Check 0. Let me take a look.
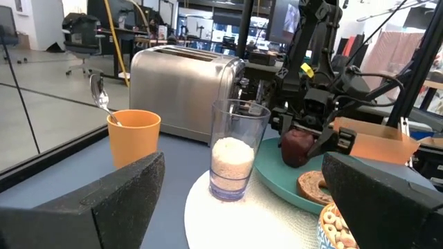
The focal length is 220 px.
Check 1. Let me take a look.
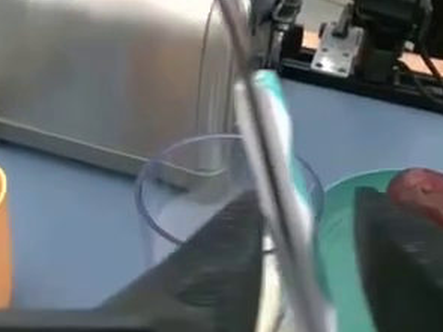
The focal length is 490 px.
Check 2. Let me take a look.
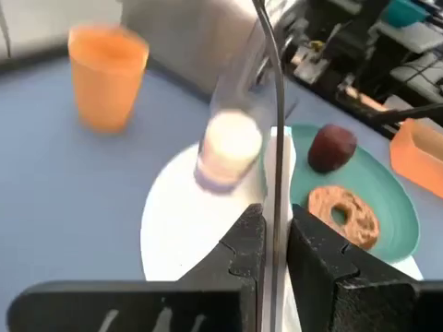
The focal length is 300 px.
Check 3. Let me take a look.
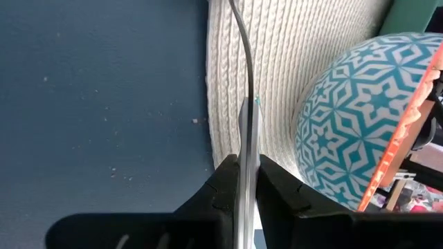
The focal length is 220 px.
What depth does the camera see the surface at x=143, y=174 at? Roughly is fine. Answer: about 9cm
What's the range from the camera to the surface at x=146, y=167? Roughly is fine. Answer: about 9cm
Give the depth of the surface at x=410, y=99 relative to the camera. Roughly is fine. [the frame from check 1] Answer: about 62cm
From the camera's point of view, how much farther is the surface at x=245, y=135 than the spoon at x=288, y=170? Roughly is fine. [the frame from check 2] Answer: about 22cm
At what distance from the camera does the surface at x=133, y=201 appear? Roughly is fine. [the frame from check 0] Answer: about 8cm
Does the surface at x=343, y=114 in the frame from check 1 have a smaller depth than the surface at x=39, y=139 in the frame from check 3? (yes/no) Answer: no
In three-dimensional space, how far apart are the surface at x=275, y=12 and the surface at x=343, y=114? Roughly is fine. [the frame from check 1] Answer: about 19cm
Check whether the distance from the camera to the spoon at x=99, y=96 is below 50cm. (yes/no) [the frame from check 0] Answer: yes
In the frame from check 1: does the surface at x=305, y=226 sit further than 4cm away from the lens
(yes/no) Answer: yes
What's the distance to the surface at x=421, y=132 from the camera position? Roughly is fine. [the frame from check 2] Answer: about 63cm
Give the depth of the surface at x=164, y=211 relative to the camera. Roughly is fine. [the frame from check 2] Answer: about 34cm
